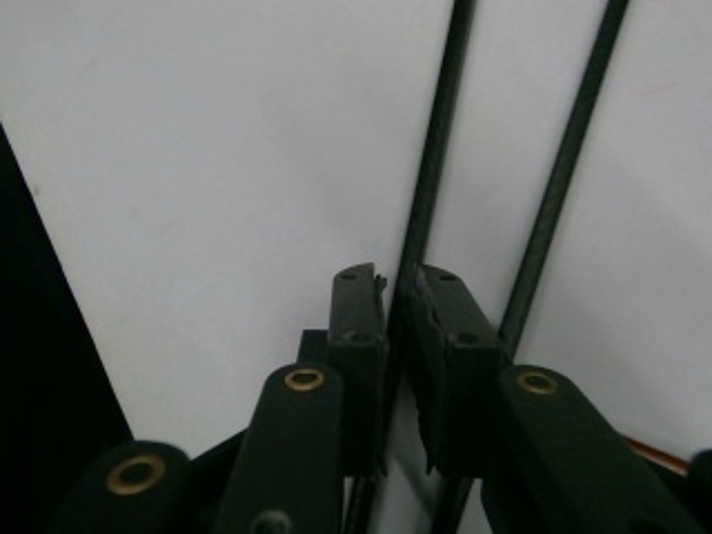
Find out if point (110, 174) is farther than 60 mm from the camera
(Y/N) Y.
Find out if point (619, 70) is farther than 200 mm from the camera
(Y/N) N.
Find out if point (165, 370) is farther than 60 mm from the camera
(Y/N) Y.
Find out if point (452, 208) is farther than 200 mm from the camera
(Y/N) N.
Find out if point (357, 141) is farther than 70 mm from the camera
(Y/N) Y.
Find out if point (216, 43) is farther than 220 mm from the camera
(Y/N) N.
